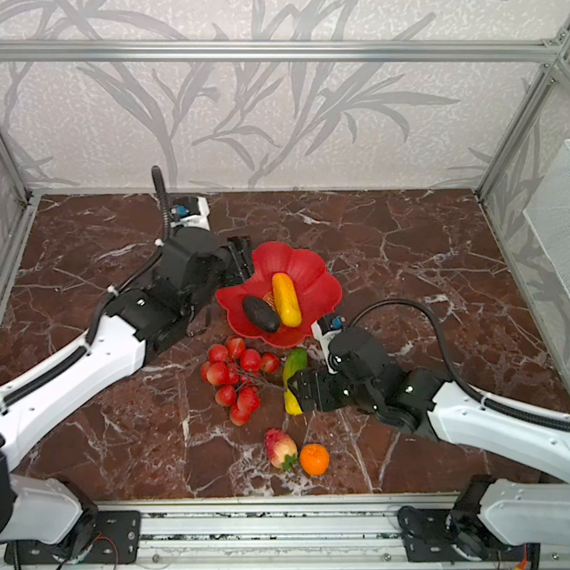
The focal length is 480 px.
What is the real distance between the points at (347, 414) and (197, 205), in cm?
48.5
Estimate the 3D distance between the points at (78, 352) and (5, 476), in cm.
12.6
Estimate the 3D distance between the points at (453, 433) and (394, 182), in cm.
80.9
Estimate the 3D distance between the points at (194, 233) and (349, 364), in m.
0.28
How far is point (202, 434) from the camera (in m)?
0.86
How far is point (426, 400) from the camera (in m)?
0.60
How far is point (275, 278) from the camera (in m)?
1.03
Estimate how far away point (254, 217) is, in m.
1.19
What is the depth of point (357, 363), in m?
0.65
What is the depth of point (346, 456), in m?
0.84
